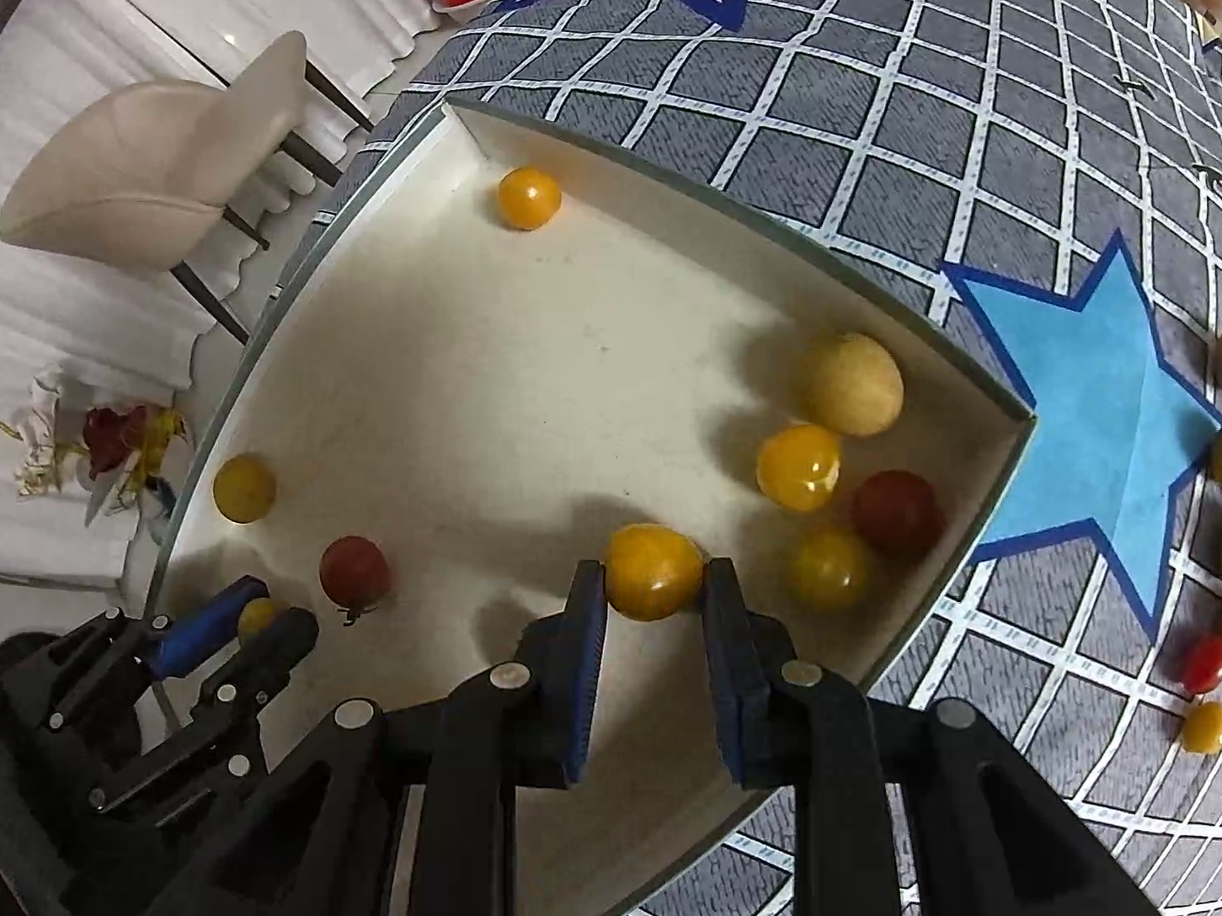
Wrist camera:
<question>how far is the blue star at (1096, 391) from the yellow cherry tomato at (801, 460) in real life
No need to be exact.</question>
<answer>10 centimeters.</answer>
<question>Looking at the picture, what's the actual width of the yellow cherry tomato at (801, 460)? No need to be exact.</question>
<answer>2 centimeters.</answer>
